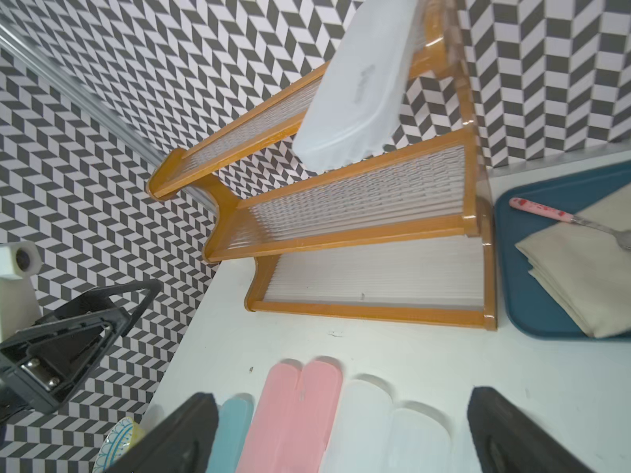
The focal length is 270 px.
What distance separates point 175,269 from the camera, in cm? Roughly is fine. It's 80 centimetres away.
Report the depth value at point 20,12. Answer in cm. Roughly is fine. Roughly 54 centimetres from the viewpoint.
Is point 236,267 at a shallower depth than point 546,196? no
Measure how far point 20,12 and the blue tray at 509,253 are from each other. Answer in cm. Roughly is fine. Straight line: 96 centimetres.
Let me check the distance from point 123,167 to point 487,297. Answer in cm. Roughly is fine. Approximately 86 centimetres.
